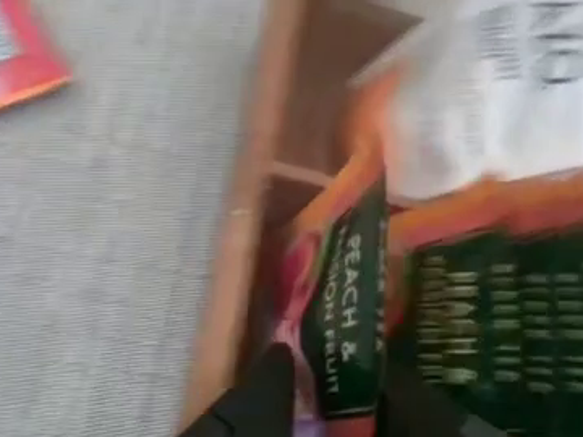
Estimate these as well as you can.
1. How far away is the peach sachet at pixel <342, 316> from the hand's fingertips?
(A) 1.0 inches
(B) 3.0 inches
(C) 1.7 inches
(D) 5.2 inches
A
